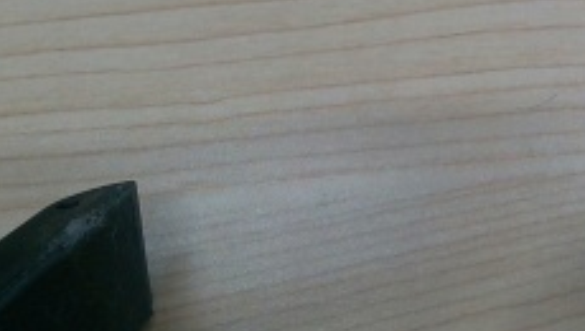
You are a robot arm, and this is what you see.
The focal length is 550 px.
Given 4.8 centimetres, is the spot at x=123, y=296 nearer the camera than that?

nope

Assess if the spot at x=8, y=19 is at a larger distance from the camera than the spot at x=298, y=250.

yep

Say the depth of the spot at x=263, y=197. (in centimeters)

The camera is 10.7 centimetres from the spot at x=263, y=197.

